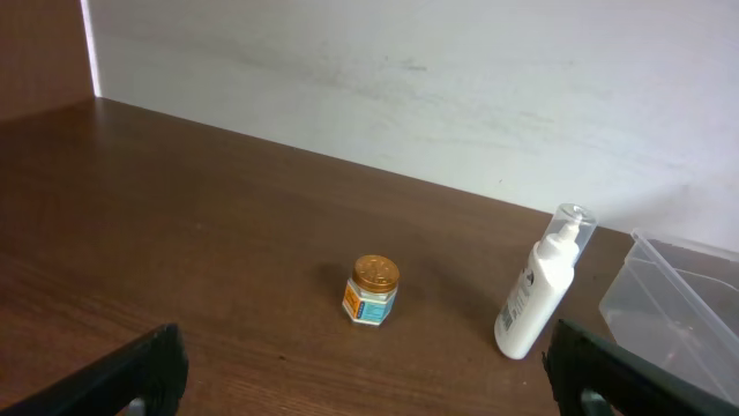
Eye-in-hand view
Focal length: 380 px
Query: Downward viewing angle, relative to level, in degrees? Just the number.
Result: 29
